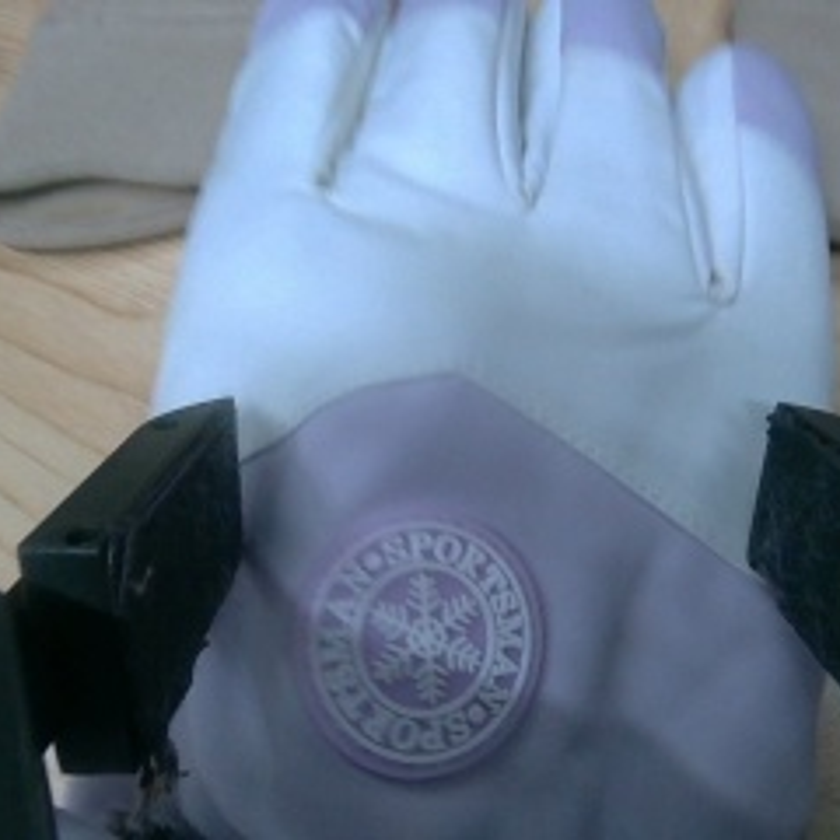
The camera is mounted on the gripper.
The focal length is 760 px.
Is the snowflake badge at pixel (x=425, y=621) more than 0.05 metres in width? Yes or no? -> no
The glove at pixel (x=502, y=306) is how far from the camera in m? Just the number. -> 0.102
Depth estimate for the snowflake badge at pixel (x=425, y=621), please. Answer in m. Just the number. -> 0.079
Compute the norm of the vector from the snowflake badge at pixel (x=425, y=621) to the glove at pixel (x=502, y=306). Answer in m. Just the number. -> 0.044
